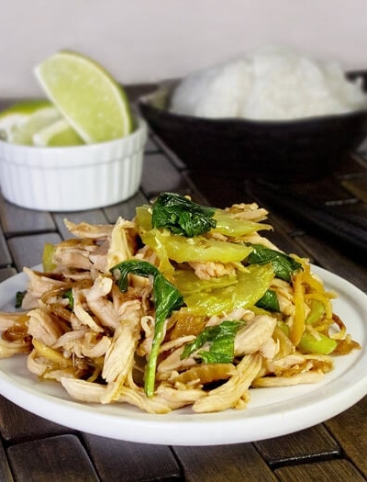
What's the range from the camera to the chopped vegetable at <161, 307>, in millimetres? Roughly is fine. 649 mm.
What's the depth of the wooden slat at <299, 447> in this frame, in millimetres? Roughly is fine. 662 mm.
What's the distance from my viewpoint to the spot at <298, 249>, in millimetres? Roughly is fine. 912 mm.
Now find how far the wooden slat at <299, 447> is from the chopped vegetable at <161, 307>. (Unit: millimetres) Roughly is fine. 98 mm.
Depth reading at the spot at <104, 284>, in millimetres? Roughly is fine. 662 mm.
